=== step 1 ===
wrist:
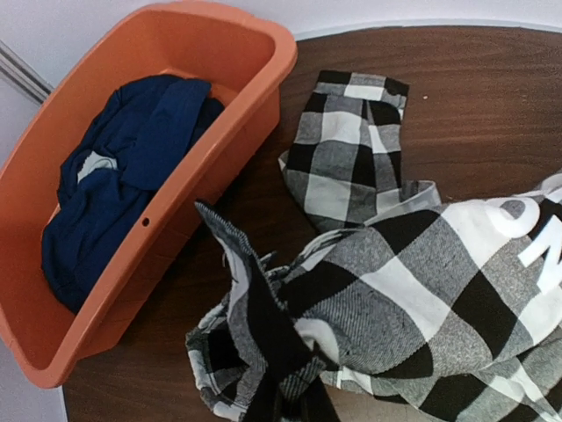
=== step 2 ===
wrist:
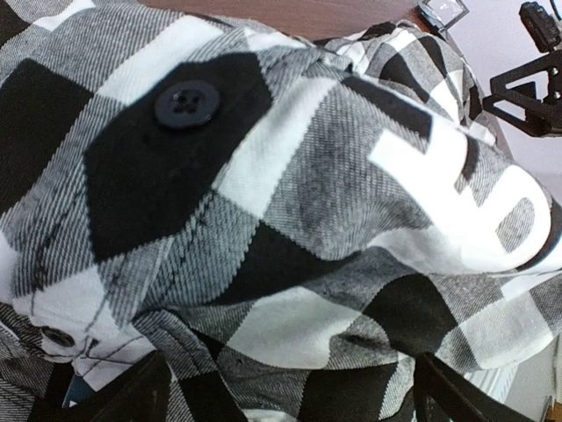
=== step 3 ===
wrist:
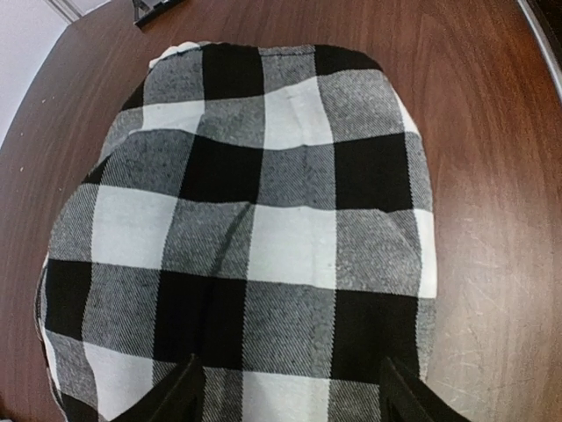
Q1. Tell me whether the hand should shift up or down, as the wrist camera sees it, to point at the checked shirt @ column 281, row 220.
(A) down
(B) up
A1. (B) up

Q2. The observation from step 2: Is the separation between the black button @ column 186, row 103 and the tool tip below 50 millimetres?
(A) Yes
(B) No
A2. (B) No

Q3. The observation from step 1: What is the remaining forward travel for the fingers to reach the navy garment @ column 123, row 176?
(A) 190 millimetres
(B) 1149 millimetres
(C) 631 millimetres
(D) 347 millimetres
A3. (A) 190 millimetres

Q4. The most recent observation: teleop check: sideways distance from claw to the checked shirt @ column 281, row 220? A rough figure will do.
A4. Left: 5 millimetres.

